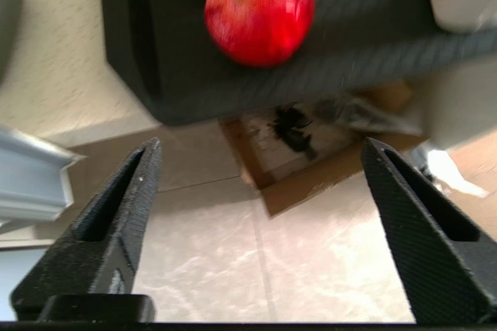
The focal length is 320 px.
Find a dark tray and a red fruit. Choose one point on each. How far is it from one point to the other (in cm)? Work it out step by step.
Dark tray: pixel (377, 42), depth ≈ 26.5 cm
Red fruit: pixel (260, 11), depth ≈ 21.2 cm
Difference in the image plane ≈ 10.3 cm
Depth difference = 26.5 - 21.2 = 5.3 cm
Total distance = sqrt(difference in the image plane^2 + depth difference^2) = sqrt(10.3^2 + 5.3^2) = 11.6 cm
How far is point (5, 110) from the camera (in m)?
0.337
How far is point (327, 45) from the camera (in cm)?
27.2
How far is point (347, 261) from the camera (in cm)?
103.9
